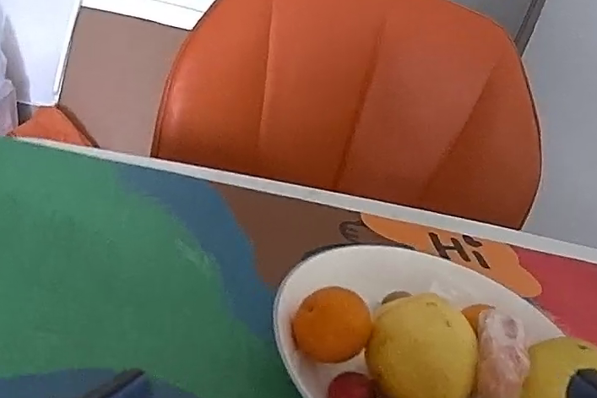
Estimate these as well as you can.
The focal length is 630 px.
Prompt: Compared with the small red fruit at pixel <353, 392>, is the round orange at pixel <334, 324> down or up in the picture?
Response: Up.

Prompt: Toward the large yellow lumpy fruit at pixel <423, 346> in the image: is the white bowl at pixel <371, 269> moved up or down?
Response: Down.

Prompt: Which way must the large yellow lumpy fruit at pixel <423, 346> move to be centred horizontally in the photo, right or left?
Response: Left.

